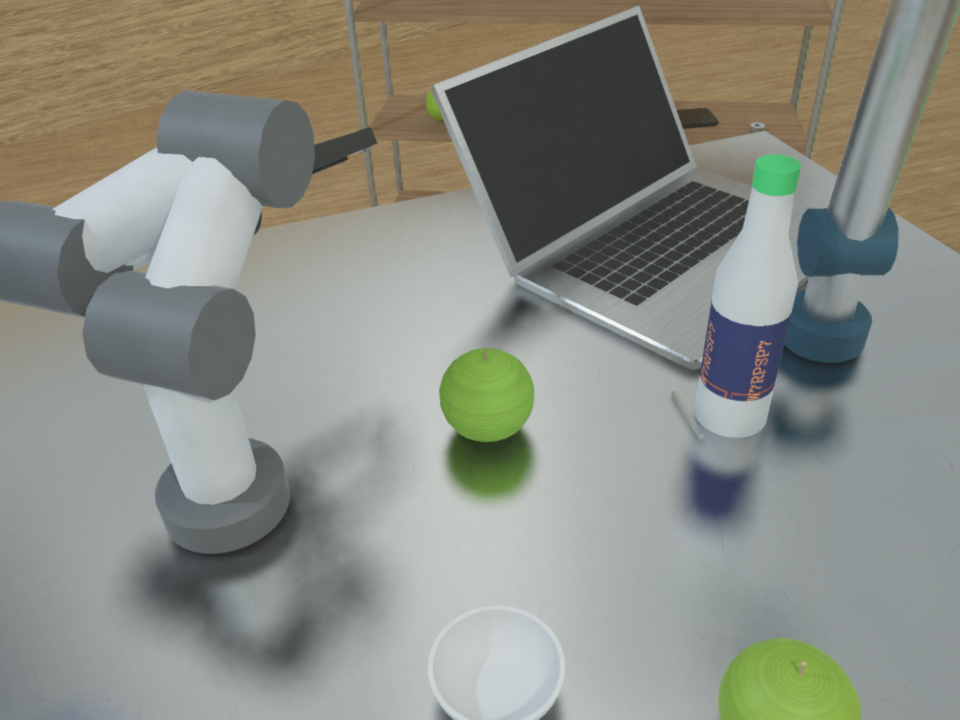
For the laptop at <599, 184> and pixel <486, 436>, whose distance to the camera is larger?
A: the laptop at <599, 184>
B: pixel <486, 436>
=> A
The bottle at <751, 308> is it farther from camera than the bowl at <496, 665>?
A: No
B: Yes
=> B
Depth order question: does pixel <660, 643> come after pixel <363, 334> going away from the camera?
A: Yes
B: No
=> B
